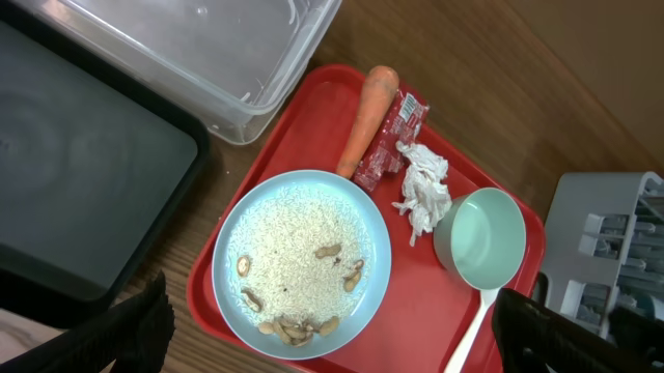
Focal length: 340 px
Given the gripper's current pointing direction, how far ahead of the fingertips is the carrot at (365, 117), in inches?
10.9
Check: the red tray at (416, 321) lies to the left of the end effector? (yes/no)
No.
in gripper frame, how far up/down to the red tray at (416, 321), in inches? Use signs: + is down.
9.9
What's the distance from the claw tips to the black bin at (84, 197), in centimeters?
28.0
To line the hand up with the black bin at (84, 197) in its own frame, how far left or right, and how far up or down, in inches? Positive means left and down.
[8.2, 2.3]
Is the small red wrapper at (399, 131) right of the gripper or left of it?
right
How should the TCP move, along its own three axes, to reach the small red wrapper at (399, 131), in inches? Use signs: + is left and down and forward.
[-2.9, 1.4, 11.5]
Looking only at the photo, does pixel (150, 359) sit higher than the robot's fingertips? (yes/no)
No.
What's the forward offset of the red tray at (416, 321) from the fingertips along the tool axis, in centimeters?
22.1
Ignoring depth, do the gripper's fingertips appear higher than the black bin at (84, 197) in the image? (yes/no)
No.
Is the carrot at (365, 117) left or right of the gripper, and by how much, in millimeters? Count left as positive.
-34
